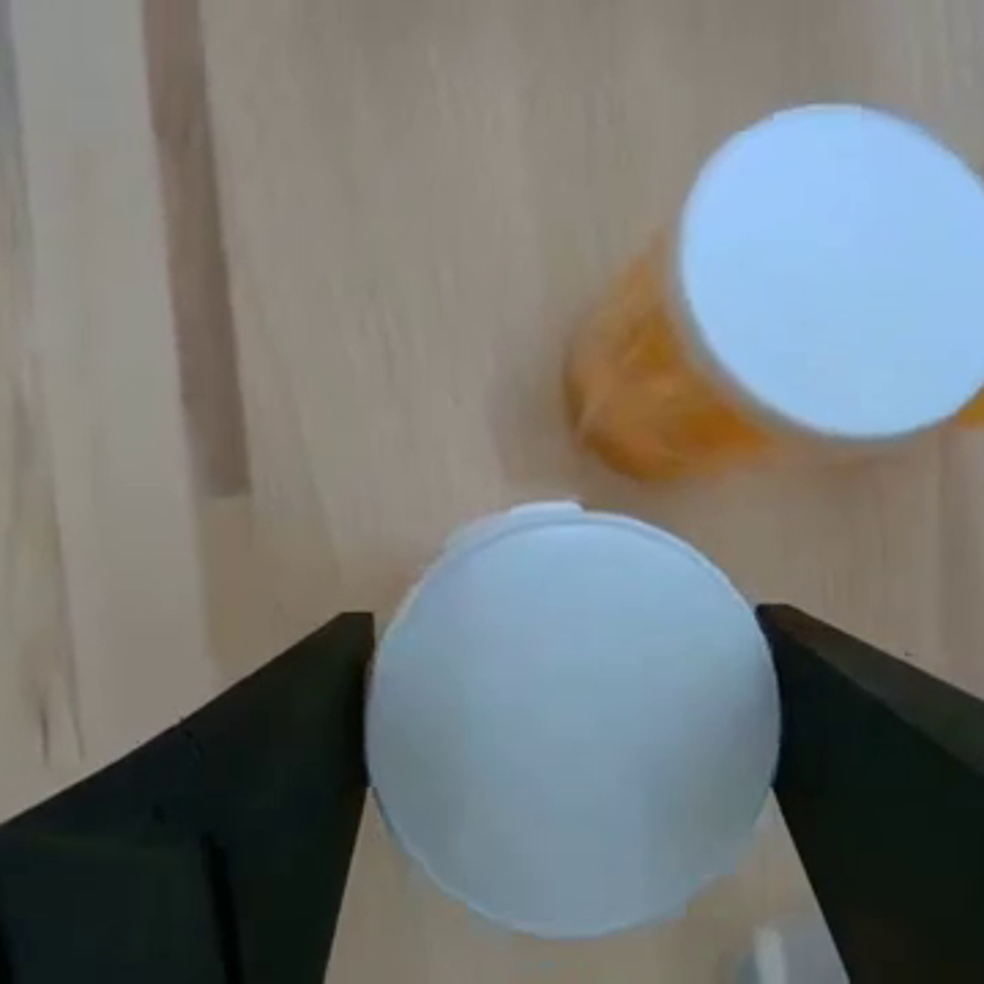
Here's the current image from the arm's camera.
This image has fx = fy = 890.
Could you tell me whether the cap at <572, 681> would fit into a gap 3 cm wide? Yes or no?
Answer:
no
